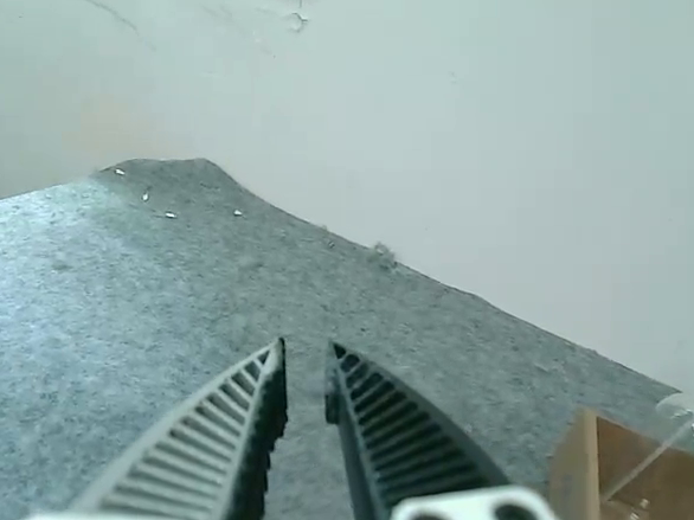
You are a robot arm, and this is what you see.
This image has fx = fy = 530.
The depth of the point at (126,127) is 72.2 centimeters.
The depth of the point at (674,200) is 41.2 centimeters.
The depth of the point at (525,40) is 42.7 centimeters.
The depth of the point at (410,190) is 53.3 centimeters.
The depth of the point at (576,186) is 44.7 centimeters.
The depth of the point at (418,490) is 8.3 centimeters.
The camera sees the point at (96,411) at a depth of 26.3 centimeters.
